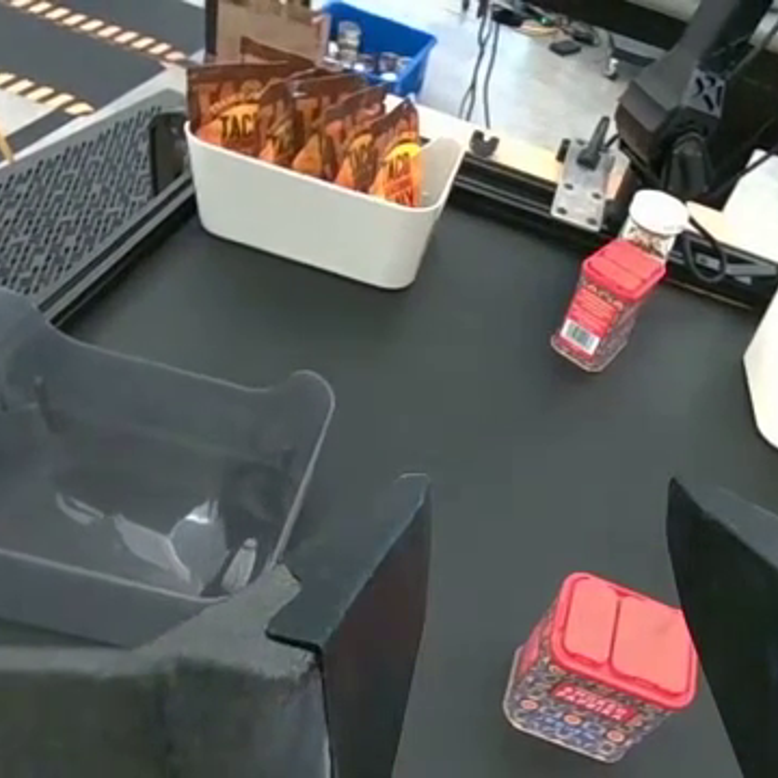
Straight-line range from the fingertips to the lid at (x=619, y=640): 22.1 centimetres.
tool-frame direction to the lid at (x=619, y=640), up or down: Down.
